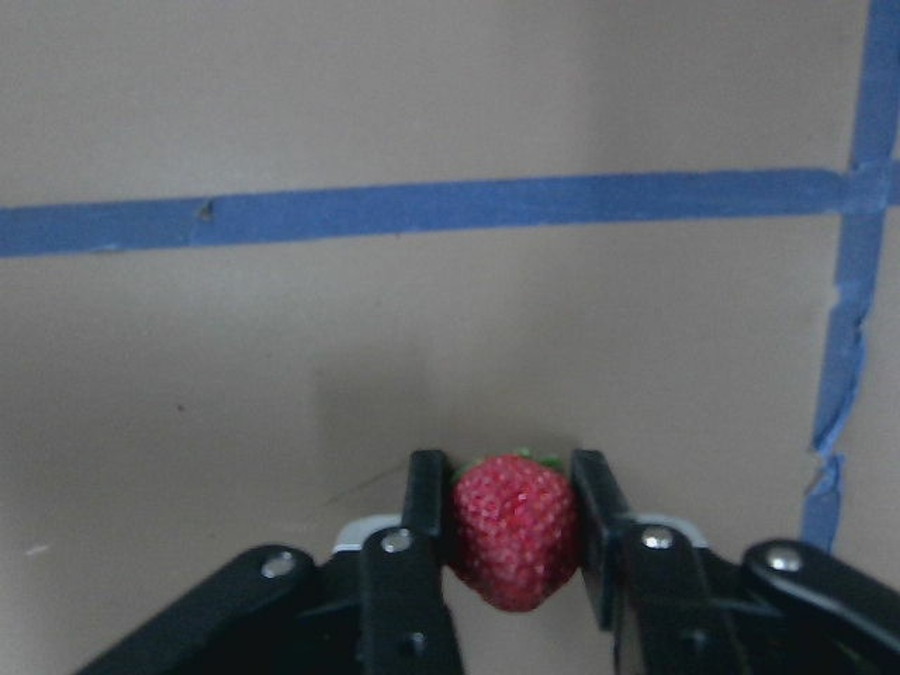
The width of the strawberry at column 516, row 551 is 0.025 meters.
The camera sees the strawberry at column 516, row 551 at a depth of 0.131 meters.
